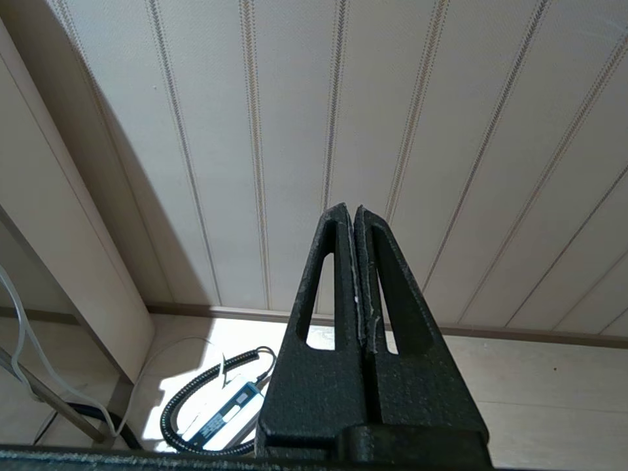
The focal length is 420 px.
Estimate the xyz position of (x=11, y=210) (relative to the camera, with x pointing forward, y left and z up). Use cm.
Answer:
(56.7, 40.7, 3.3)

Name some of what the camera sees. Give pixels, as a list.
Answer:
- coiled cable (179, 400)

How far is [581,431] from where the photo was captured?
0.970 m

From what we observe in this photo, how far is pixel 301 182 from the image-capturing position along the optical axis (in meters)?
0.765

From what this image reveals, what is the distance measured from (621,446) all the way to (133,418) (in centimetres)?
111.3

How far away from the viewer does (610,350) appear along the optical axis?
109.1 centimetres

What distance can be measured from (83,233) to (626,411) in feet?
4.112

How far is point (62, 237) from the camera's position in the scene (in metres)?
0.682

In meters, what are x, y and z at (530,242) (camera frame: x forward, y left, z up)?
(0.835, -0.429, -0.014)

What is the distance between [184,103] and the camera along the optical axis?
657 mm

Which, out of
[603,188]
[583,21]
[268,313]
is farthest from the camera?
[268,313]

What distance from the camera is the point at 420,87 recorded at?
607 millimetres

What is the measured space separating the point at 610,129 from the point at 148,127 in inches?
28.48

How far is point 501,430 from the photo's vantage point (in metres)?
0.964

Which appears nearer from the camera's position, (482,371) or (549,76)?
(549,76)

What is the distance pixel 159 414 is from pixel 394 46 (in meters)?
0.908

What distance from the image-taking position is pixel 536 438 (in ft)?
3.144

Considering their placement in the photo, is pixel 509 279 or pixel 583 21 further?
pixel 509 279
